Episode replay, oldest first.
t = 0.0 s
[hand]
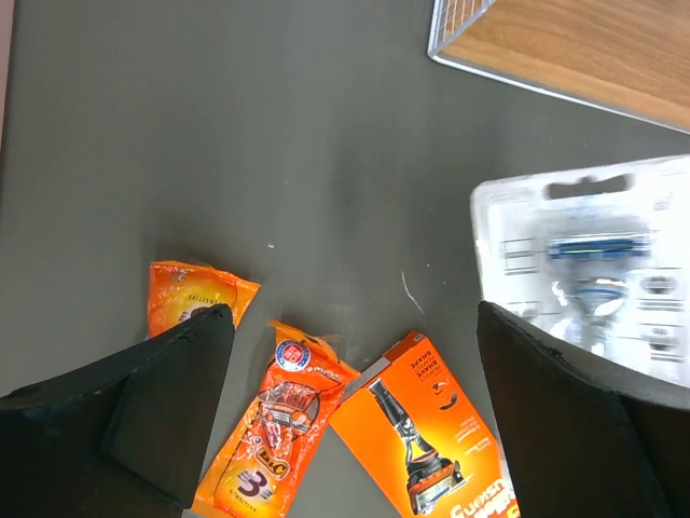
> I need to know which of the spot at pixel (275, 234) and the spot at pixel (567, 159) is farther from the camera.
The spot at pixel (567, 159)
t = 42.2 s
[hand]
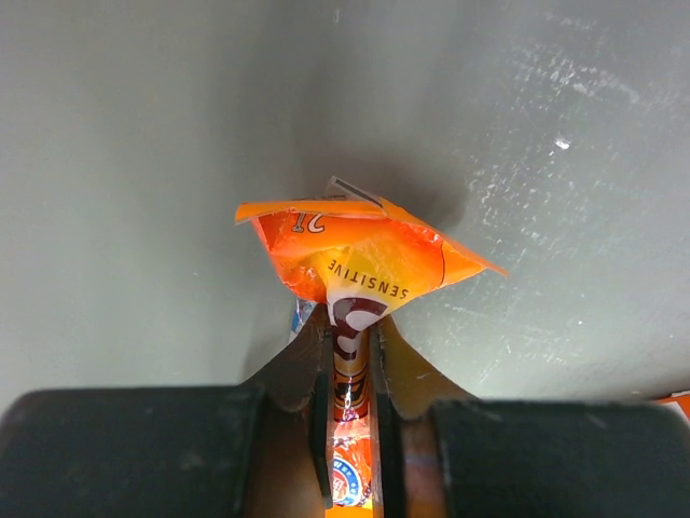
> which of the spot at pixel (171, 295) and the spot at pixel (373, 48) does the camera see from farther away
The spot at pixel (171, 295)
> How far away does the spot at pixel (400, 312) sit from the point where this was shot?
153 millimeters
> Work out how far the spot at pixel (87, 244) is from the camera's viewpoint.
145 millimeters
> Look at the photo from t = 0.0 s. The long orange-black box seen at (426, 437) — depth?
336 millimeters
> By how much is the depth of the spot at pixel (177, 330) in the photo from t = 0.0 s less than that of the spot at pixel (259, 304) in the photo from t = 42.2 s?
42 millimeters
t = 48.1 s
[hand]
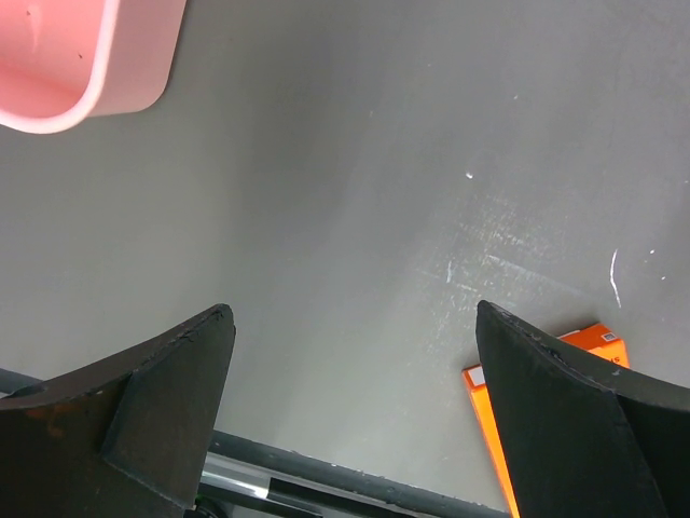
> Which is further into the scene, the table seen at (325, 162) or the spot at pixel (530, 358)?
The table seen at (325, 162)
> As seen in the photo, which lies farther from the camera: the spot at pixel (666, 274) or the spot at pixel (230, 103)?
The spot at pixel (666, 274)
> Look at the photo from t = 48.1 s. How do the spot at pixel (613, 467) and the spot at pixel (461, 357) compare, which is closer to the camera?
The spot at pixel (613, 467)
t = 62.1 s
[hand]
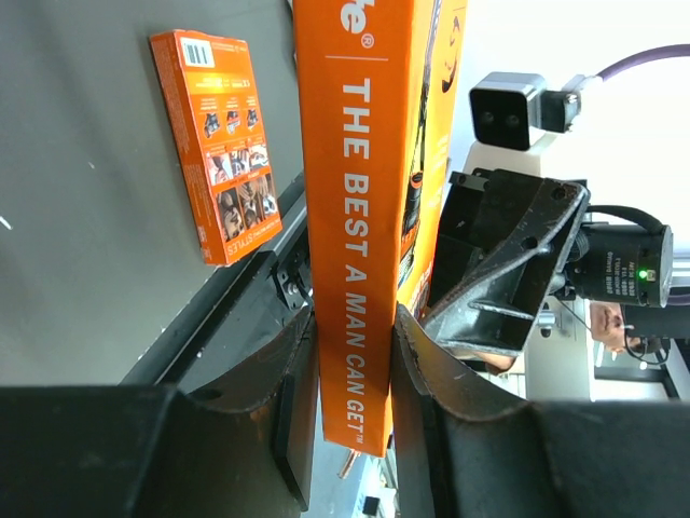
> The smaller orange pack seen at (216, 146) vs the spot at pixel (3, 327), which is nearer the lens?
The spot at pixel (3, 327)
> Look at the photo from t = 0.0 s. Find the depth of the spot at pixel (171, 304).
280 millimeters
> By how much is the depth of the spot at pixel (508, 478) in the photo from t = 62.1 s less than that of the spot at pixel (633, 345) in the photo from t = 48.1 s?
248 millimeters
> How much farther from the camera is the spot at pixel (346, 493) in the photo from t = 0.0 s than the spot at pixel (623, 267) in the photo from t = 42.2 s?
209 millimeters
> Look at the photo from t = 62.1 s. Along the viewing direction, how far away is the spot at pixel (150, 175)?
297 millimeters
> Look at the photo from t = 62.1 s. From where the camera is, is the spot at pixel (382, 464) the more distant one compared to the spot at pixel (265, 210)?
Yes
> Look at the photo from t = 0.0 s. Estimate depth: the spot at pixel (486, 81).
356 millimeters
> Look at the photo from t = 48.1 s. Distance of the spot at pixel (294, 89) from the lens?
232 millimeters
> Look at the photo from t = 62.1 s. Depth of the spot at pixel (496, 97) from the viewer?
256 millimeters
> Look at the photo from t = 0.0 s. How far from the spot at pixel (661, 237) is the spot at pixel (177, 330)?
208 millimeters
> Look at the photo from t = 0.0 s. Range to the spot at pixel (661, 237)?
192 millimeters
